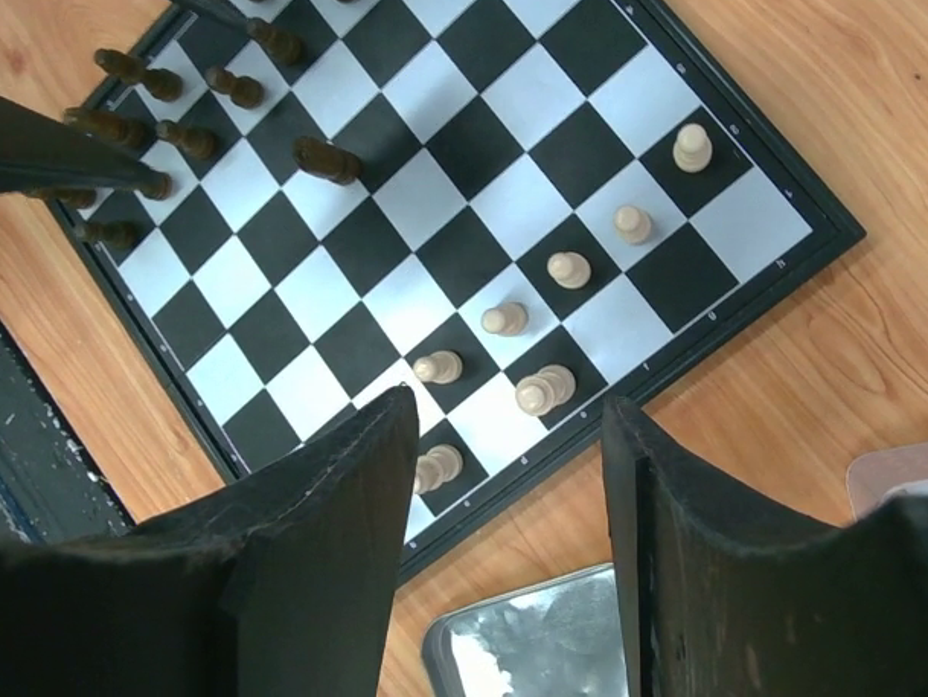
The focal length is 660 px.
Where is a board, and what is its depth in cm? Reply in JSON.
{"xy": [509, 83], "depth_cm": 30.0}
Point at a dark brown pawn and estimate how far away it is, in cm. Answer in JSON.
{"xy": [326, 162], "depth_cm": 29.9}
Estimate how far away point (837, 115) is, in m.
0.28
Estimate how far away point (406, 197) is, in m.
0.31
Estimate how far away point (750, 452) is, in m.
0.30
